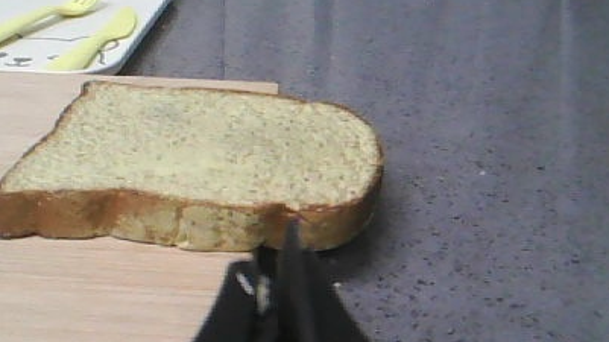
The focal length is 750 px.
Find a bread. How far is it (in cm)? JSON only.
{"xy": [183, 166], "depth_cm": 29.3}
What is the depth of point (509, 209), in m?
0.336
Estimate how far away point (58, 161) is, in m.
0.294
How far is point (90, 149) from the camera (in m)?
0.305
